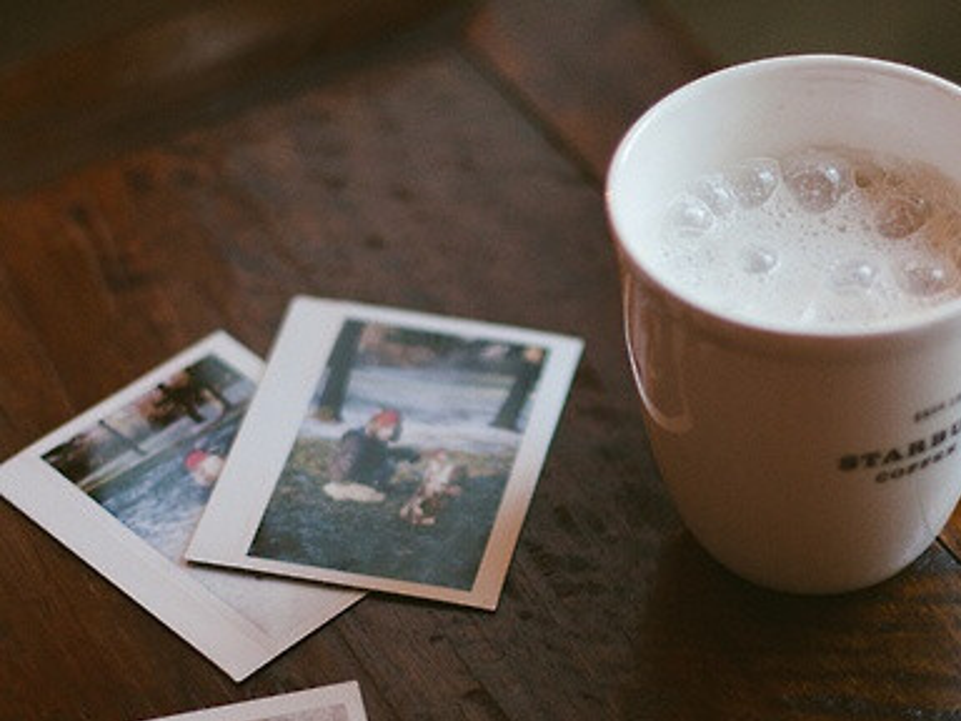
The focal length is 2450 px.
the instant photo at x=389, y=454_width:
0.092 metres
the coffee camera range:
0.603 metres
